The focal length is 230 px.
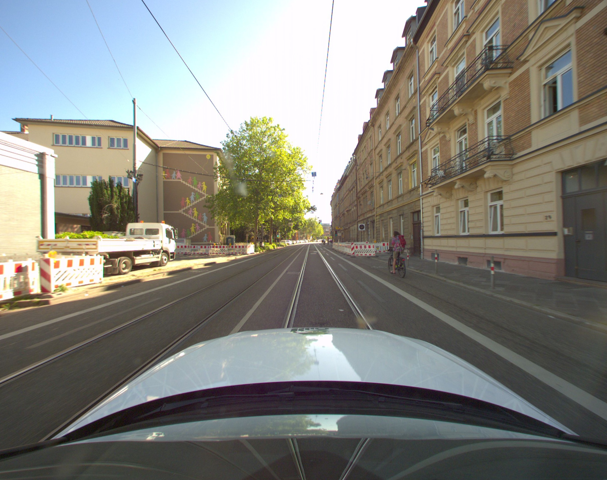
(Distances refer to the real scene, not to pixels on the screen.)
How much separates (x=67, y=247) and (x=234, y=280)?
23.6 ft

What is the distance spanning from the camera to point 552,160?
23.6 ft

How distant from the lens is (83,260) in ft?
27.6

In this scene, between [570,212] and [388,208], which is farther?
[388,208]

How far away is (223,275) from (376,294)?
6993mm

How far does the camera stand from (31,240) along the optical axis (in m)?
10.5

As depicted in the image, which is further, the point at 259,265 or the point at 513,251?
the point at 259,265

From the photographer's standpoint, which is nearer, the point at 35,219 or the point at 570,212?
the point at 570,212

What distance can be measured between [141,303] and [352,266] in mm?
9710

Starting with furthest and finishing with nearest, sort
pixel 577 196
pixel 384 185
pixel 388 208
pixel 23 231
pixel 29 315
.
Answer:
pixel 384 185 → pixel 388 208 → pixel 23 231 → pixel 577 196 → pixel 29 315

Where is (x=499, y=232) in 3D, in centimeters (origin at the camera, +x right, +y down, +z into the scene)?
(819, -30, 963)

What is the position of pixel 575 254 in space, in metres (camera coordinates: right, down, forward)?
(8.10, 0.42, 6.85)

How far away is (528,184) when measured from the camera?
8020mm

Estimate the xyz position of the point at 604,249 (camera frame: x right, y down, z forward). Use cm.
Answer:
(809, 25, 618)

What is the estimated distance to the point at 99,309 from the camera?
5.43 m

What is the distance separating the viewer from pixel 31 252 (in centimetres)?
1051

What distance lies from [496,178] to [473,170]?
83 centimetres

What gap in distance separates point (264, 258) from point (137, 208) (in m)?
10.3

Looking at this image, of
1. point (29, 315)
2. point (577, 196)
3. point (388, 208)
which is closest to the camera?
point (29, 315)

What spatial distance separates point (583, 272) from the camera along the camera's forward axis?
262 inches

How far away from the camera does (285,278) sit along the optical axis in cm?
913

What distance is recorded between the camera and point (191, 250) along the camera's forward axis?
25.2 metres

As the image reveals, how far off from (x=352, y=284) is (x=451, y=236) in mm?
8271
